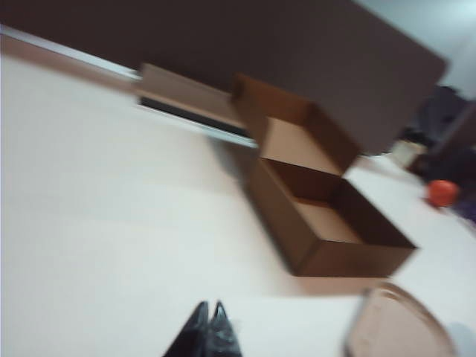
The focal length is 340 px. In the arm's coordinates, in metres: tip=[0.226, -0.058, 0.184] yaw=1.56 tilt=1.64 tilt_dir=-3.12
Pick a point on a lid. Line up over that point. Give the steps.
Lid: at (398, 323)
Where the gripper would land: below the image
Gap right in the image: about 0.291 m
Gap up in the image: about 0.247 m
Image right, in the arm's axes = (cos(yaw), sin(yaw)) = (cos(1.56), sin(1.56)) = (0.011, 1.000)
Image up, in the arm's axes = (-sin(yaw), cos(yaw)) = (-1.000, 0.011)
Move = gap right * image right + gap up * image up = 0.291 * (0.011, 1.000) + 0.247 * (-1.000, 0.011) = (-0.244, 0.294) m
Target = tip + move = (0.226, -0.058) + (-0.244, 0.294) = (-0.018, 0.236) m
Distance to move = sqrt((-0.244)^2 + 0.294^2) = 0.382 m
Lined up before the move (within 0.02 m)? 0.382 >= 0.02, so no
